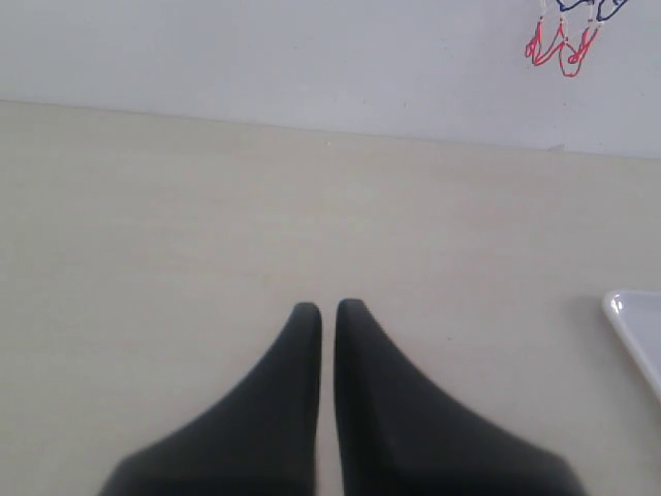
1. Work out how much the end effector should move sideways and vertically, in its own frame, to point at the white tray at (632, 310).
Go 25.0 cm right and 14.4 cm down.
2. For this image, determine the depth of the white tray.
The white tray sits about 42.5 cm away.
